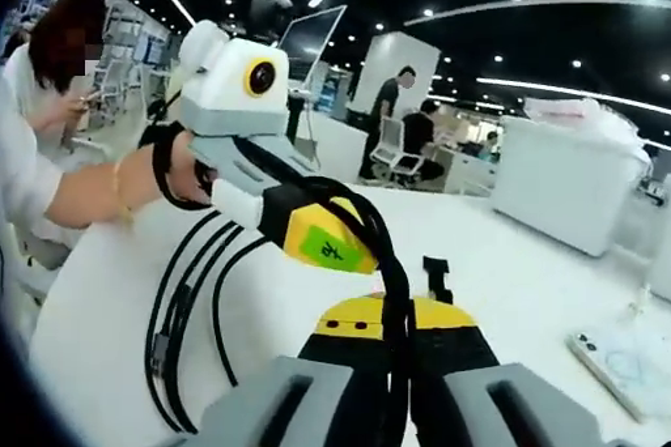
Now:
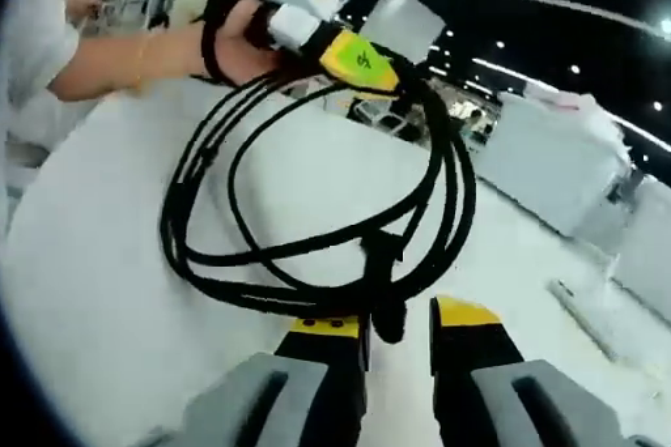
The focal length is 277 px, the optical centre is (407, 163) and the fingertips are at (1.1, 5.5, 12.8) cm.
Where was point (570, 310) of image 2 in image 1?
[591, 369]
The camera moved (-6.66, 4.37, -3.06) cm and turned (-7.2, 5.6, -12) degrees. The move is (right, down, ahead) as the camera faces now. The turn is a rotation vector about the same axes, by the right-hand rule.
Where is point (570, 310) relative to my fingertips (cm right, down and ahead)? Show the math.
In image 1: (591, 369)
Lens distortion: significant, but it mostly cancels in the depth
With the camera's turn undone = (591, 369) rotated by (7.2, -5.6, 12) degrees = (505, 337)
Disparity in x = 505 − 570 = -65 px
Pixels from centre = 505 − 407 = 98 px
Depth = (focal length × move right − pixels from centre × move ahead) / disparity = (277 × (-6.66) − 98 × (-3.06)) / (-65) = (-1844.82 − (-299.88)) / (-65) = -1544.94 / (-65) = 23.8 cm
Right of the camera ≈ 18.4 cm
Down from the camera ≈ 16.6 cm
Offset = (right, down, depth) − fingertips = (18.4, 16.6, 23.8) − (1.1, 5.5, 12.8) = (17.3, 11.1, 11.0) cm
Would closing now pinch that exact spot? no
